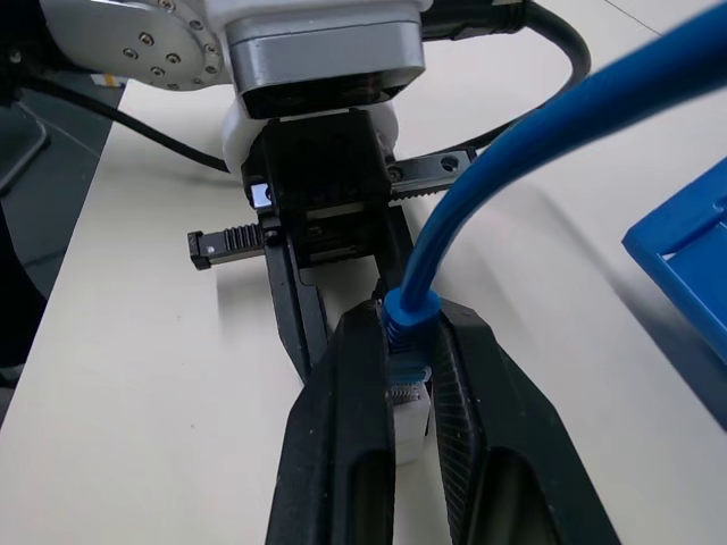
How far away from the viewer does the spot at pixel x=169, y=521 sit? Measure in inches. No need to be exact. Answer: 5 in from the camera.
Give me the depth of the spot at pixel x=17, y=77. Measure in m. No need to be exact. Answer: That's 0.17 m.
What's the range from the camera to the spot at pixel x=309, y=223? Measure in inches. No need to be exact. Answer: The spot at pixel x=309, y=223 sits about 6 in away.
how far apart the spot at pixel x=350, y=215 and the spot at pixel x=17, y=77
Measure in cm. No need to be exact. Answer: Somewhere around 15 cm.
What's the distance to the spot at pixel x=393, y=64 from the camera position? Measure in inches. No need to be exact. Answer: 4 in.
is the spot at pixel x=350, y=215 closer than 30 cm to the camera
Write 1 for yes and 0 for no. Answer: 1
